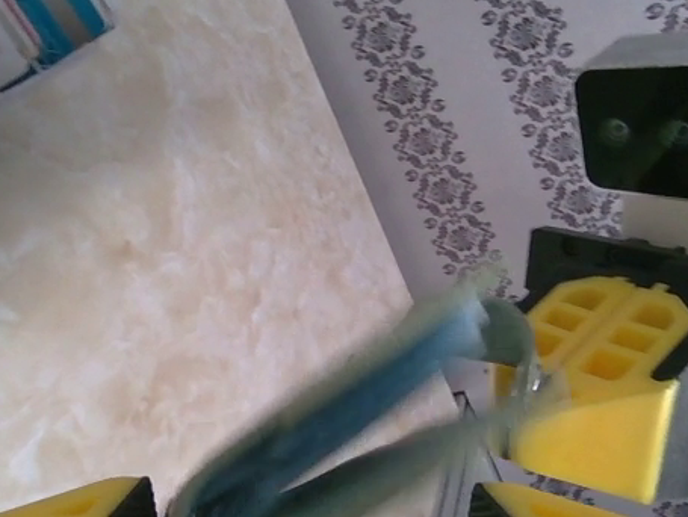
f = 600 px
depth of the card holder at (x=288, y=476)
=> 0.095 m from the camera.
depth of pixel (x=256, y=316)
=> 0.411 m from the camera.
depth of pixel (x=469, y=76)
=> 0.640 m from the camera.
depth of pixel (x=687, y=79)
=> 0.165 m from the camera.
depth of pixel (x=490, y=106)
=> 0.644 m from the camera.
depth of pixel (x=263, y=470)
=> 0.093 m from the camera.
